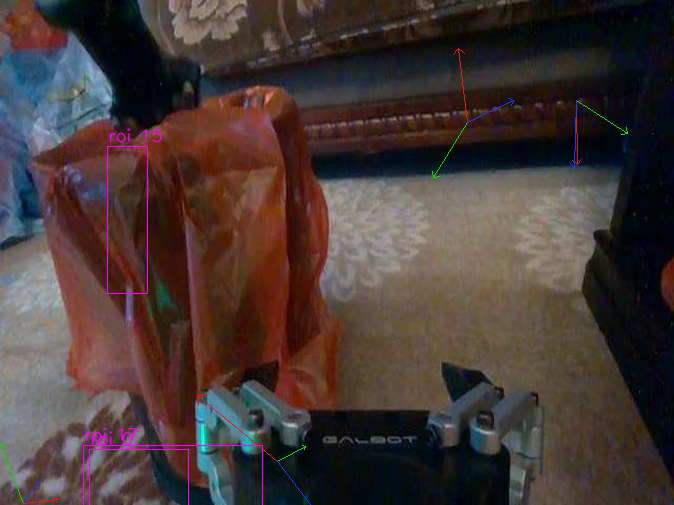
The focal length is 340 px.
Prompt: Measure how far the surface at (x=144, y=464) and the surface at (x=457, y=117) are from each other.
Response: about 73.4 centimeters

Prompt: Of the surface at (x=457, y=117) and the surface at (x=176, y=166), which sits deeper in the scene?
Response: the surface at (x=457, y=117)

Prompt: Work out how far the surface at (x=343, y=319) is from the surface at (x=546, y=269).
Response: about 32.6 centimeters

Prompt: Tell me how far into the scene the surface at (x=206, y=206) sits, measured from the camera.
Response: about 24.2 centimeters

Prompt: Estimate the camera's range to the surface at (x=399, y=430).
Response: about 13.9 centimeters

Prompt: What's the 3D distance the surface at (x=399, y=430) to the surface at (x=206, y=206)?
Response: about 17.6 centimeters

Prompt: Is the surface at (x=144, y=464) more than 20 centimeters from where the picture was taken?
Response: yes

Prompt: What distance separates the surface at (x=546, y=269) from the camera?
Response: about 54.0 centimeters

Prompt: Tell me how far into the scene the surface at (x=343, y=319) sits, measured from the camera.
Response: about 52.5 centimeters

